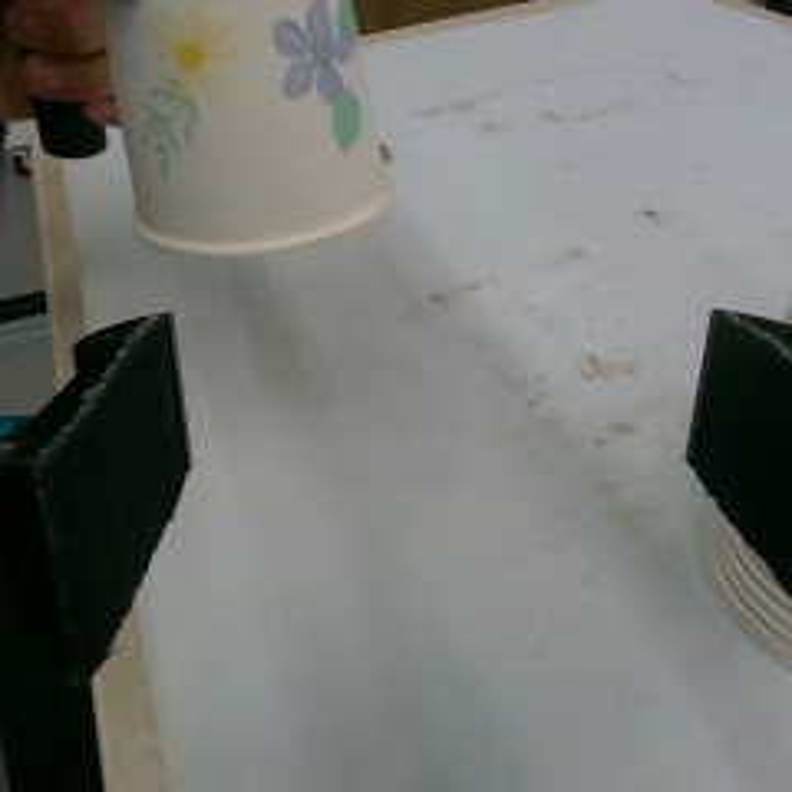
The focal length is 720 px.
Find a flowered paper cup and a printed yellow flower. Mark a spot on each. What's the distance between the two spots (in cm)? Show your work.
Flowered paper cup: at (252, 156), depth ≈ 16.2 cm
Printed yellow flower: at (189, 34), depth ≈ 14.9 cm
Gap in the image plane ≈ 2.4 cm
Depth gap = 16.2 - 14.9 = 1.3 cm
Total distance = √(gap in the image plane² + depth gap²) = √(2.4² + 1.3²) = 2.7 cm
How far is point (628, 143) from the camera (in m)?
0.394
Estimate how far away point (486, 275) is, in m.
0.310
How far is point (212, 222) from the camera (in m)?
0.170
